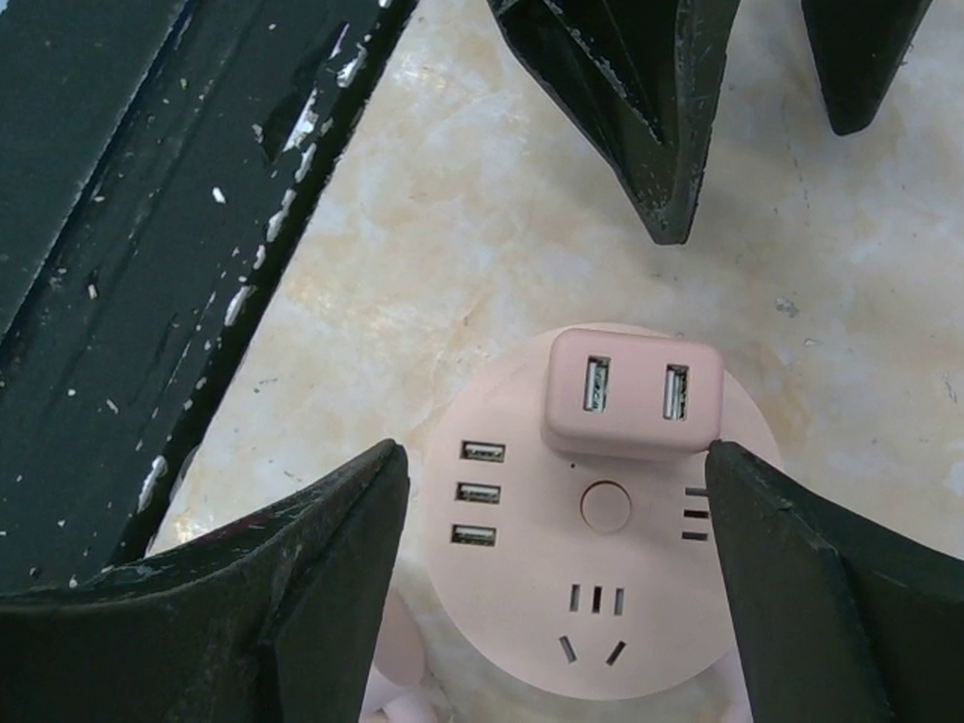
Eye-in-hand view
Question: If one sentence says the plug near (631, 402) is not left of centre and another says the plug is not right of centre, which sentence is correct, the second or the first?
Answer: the first

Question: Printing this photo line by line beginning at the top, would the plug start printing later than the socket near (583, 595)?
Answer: no

